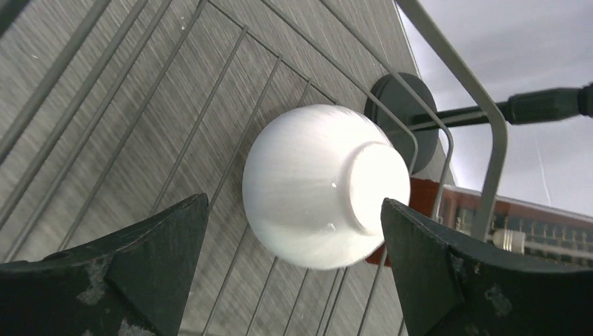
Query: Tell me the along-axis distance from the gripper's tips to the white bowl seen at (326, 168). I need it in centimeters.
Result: approx. 2.7 cm
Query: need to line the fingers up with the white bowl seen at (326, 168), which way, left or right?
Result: right
